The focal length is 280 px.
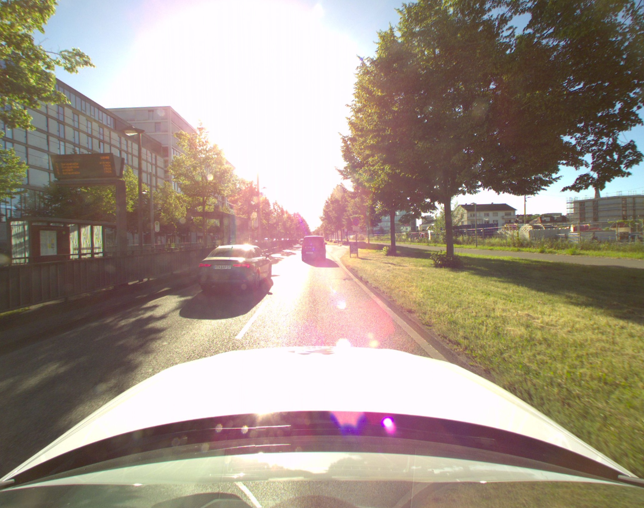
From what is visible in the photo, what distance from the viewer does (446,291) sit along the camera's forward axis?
6.94m

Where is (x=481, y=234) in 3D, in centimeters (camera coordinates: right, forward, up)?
(1820, 3359, 230)

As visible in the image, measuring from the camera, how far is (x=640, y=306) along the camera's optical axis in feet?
19.3

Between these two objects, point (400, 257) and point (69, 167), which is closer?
point (69, 167)

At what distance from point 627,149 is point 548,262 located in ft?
27.2

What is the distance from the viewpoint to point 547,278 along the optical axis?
9.75m

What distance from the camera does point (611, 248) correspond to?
1738 cm

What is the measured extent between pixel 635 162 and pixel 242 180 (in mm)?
21257

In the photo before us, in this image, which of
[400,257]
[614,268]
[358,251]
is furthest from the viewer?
[358,251]

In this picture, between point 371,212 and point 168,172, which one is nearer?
point 168,172

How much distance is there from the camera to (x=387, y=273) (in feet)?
36.1

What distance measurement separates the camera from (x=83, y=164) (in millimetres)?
7071

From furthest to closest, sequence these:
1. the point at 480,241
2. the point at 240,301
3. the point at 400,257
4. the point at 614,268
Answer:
the point at 480,241
the point at 400,257
the point at 614,268
the point at 240,301

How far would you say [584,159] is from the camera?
7649 millimetres

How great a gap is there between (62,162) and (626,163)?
44.4ft

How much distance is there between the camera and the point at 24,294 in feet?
15.5

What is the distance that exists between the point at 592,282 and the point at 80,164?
1443 centimetres

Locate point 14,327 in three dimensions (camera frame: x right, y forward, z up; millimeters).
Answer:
(-4949, 4361, -1165)

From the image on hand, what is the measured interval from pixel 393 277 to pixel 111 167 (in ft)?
29.6

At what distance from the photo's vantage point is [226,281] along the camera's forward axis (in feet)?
24.1

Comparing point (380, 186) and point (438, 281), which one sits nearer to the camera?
point (438, 281)

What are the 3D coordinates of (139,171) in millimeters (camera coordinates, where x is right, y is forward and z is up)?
(-5383, 7955, 2393)

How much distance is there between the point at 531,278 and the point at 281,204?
3771cm
